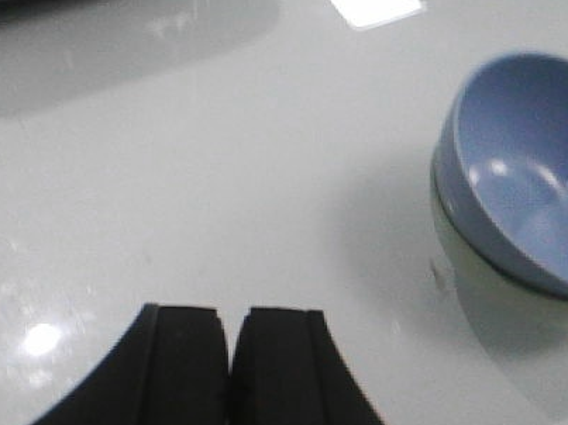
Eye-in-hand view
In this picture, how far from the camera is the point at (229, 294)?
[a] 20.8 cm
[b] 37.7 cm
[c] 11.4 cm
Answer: b
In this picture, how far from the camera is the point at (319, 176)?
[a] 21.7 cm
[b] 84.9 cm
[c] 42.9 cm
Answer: c
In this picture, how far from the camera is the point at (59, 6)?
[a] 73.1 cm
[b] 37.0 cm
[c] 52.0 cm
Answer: c
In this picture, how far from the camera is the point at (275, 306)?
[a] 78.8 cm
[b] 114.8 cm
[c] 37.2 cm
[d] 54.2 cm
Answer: c
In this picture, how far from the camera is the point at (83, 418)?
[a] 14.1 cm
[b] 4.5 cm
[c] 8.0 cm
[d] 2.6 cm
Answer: c
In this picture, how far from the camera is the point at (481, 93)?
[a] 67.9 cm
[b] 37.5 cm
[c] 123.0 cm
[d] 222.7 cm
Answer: b
